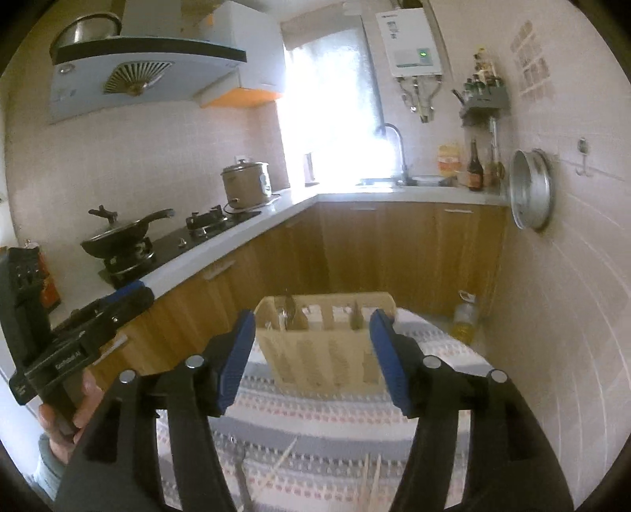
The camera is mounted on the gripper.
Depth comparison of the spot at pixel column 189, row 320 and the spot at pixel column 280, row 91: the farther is the spot at pixel column 280, row 91.
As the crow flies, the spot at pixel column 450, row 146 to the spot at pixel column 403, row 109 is 0.412 metres.
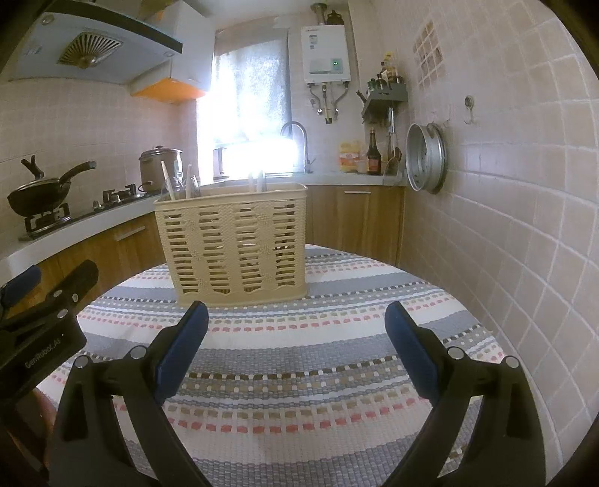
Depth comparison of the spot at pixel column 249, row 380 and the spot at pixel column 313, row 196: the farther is the spot at pixel column 313, row 196.
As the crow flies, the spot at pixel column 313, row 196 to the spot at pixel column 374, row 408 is 1.174 metres.
